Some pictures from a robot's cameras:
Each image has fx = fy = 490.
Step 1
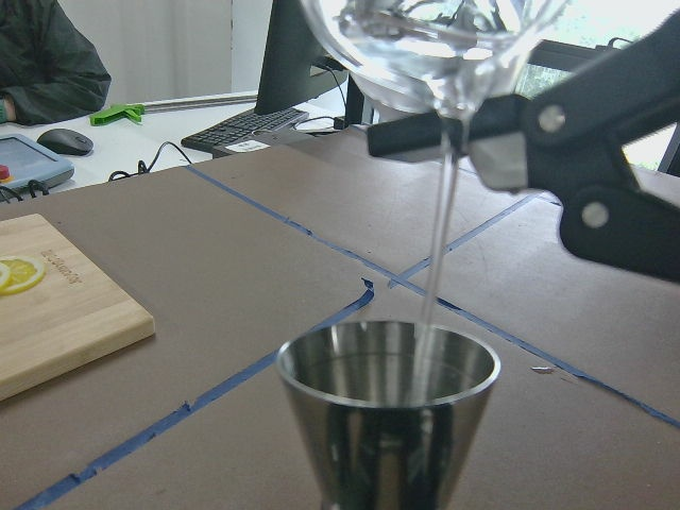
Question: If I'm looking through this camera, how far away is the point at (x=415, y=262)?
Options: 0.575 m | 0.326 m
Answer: 0.575 m

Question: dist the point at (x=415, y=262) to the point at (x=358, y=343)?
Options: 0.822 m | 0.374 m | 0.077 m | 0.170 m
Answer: 0.374 m

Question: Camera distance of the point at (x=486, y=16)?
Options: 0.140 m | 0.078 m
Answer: 0.140 m

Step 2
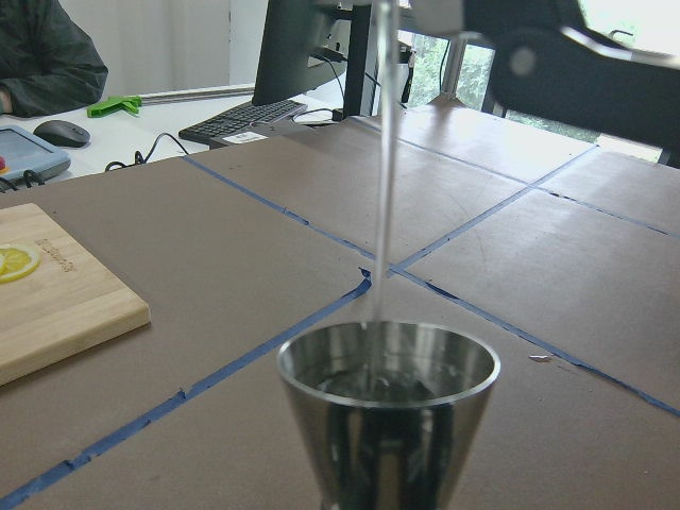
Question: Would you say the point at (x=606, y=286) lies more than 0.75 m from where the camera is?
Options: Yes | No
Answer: No

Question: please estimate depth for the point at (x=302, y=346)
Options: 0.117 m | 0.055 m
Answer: 0.117 m

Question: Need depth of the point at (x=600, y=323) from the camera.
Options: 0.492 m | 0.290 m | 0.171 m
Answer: 0.492 m

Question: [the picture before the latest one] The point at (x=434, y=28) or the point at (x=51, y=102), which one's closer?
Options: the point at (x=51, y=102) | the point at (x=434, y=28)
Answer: the point at (x=434, y=28)

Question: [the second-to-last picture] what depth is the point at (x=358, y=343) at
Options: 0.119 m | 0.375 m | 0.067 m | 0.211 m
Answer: 0.211 m

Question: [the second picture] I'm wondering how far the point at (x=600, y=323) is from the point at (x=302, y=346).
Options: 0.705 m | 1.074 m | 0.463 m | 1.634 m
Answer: 0.463 m

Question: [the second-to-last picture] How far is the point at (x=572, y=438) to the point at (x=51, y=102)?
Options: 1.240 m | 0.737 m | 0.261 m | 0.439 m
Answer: 1.240 m

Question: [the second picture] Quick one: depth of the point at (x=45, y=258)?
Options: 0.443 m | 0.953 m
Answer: 0.443 m

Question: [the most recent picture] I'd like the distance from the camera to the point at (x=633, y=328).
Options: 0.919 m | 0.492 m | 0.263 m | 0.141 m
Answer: 0.492 m

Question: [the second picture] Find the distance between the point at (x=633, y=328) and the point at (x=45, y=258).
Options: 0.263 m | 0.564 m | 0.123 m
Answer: 0.564 m

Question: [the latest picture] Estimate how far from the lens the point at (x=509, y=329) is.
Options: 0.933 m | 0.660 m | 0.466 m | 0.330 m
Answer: 0.466 m

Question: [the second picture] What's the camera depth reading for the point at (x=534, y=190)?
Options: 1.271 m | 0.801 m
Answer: 0.801 m

